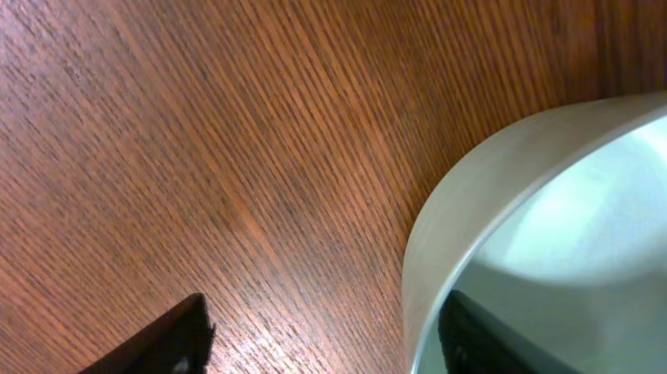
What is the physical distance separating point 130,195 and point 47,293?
1.81 inches

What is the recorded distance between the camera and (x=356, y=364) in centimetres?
13.4

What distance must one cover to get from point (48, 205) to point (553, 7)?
0.153 m

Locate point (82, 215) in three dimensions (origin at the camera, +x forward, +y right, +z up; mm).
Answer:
(106, -75, -9)

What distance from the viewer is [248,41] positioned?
0.094m

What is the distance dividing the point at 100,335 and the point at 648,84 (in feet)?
0.626

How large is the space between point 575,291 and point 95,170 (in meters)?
0.162

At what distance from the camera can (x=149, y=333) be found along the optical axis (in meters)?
0.071

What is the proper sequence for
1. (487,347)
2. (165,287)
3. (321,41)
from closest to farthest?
(487,347)
(321,41)
(165,287)

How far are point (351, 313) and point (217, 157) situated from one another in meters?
0.070

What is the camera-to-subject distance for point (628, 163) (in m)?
0.113

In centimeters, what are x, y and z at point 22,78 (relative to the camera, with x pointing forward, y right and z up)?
(9.2, -8.1, 2.9)

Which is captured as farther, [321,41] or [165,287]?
[165,287]

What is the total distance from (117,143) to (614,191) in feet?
0.502

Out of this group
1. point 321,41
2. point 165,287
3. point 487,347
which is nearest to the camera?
point 487,347

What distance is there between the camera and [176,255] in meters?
0.113

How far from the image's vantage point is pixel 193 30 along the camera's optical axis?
0.092 meters

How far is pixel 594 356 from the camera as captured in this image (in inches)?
5.13

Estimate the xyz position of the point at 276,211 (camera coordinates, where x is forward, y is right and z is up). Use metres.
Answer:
(0.111, -0.018, -0.007)

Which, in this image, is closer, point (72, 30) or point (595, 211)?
point (72, 30)

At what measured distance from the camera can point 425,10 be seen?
9.4cm

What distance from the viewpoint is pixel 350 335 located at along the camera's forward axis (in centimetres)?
12.9

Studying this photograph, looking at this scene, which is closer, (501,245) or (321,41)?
(321,41)
